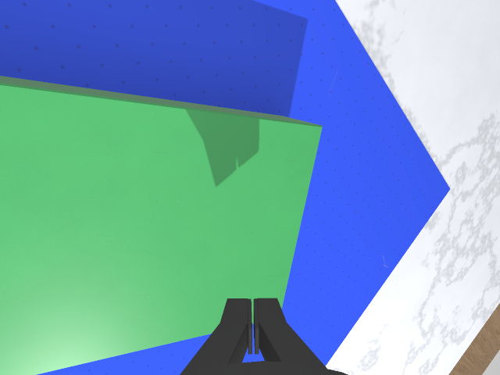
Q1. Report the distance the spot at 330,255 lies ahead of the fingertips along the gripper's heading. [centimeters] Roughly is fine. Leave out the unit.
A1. 14

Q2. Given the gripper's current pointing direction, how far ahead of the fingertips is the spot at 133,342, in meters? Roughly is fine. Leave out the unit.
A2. 0.02

